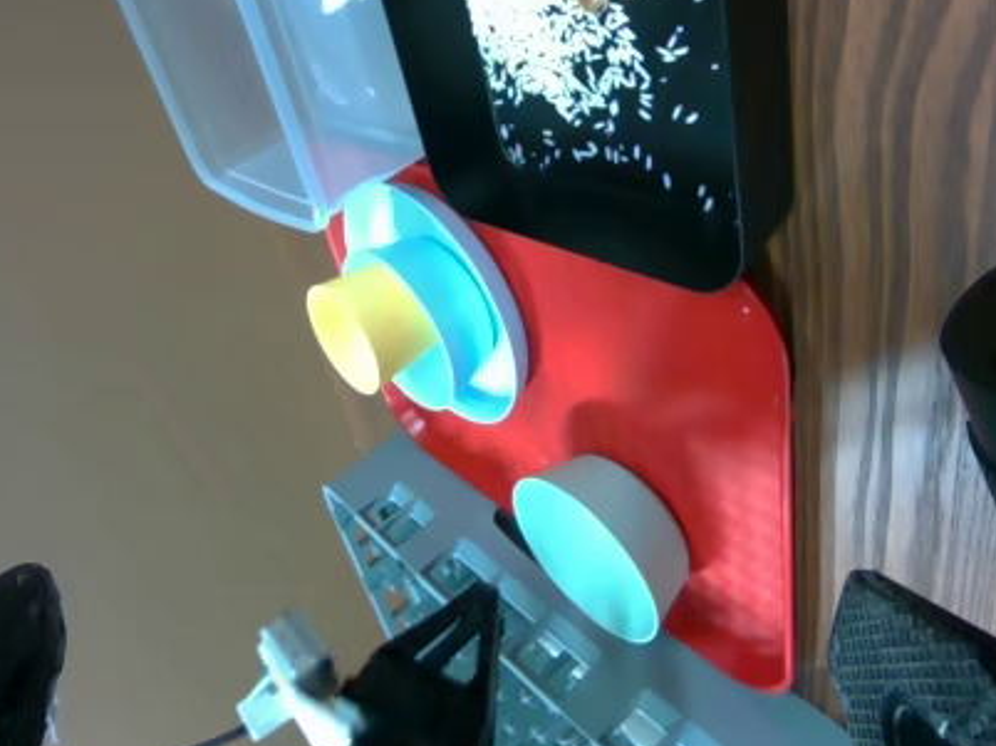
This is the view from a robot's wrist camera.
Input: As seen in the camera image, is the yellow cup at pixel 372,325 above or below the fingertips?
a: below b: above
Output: b
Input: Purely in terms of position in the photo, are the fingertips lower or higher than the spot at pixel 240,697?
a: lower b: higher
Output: b
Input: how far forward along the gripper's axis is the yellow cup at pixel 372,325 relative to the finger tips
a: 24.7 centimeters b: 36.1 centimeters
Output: b
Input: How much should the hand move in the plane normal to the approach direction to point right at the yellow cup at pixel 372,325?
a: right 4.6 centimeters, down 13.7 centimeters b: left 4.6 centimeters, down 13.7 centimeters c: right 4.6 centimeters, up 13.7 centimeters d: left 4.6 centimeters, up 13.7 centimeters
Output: b
